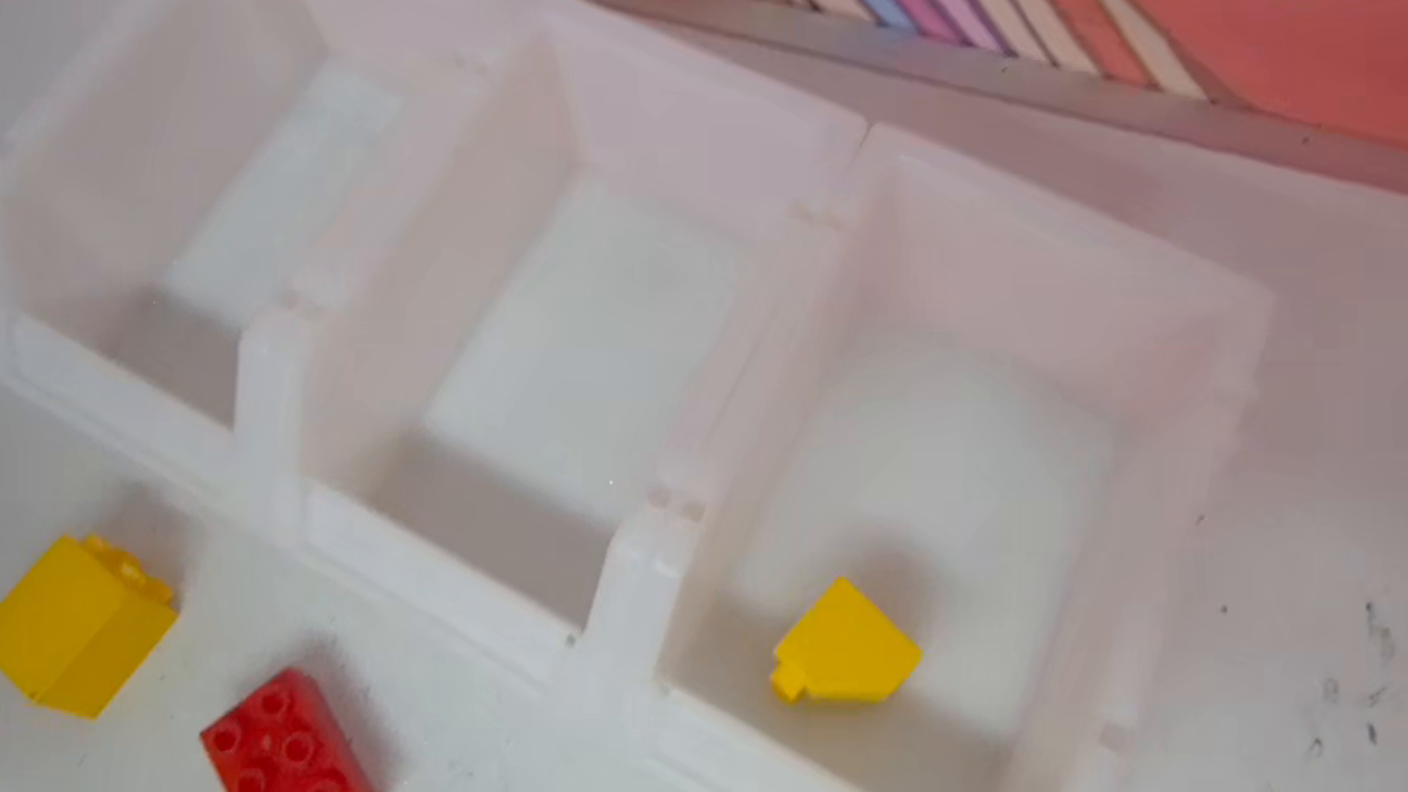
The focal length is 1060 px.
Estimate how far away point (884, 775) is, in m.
0.320
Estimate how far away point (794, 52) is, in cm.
44.4
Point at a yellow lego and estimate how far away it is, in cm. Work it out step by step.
Position in the image: (847, 653)
Edges: (803, 703), (884, 614)
Size in pixels = sqrt((884 - 803)^2 + (703 - 614)^2) = 120 px
Actual size ≈ 3.3 cm
Distance from the camera = focal length * actual size / size in pixels = 1060 * 3.3 / 120 = 29.1 cm
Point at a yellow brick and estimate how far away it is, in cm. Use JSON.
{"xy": [89, 614], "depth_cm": 32.6}
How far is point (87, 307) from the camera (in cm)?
38.5
